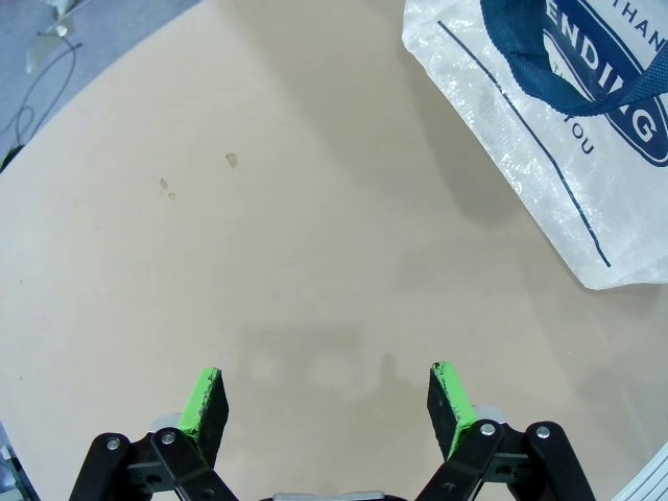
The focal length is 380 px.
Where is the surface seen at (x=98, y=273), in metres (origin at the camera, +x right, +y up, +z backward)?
(-0.200, -0.014, -0.293)

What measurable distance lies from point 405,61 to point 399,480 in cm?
33.4

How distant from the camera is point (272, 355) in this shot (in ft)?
0.866

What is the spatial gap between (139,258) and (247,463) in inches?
7.32

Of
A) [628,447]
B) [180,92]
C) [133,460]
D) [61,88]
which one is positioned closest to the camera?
[133,460]

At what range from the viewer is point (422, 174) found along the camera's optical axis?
10.62 inches

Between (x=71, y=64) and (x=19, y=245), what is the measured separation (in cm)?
141.7

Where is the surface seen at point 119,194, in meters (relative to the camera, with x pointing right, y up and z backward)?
(-0.185, 0.058, -0.303)

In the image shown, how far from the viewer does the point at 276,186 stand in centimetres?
28.6

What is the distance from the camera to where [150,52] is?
0.331 m

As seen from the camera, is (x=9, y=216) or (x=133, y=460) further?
(x=9, y=216)

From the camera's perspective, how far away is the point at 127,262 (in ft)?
0.955

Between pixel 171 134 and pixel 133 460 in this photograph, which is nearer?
pixel 133 460

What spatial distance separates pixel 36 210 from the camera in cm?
31.6

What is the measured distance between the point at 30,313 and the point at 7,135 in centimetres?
157.9

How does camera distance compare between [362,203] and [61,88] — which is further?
[61,88]

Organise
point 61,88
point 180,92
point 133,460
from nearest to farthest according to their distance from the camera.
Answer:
point 133,460, point 180,92, point 61,88

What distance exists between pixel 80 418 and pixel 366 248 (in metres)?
0.295

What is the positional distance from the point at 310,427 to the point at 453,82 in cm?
28.5

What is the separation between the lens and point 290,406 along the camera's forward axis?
0.839ft

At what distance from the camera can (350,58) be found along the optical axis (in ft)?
0.976

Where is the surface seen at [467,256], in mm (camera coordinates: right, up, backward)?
(99, 2, -253)

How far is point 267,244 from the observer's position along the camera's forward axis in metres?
0.279
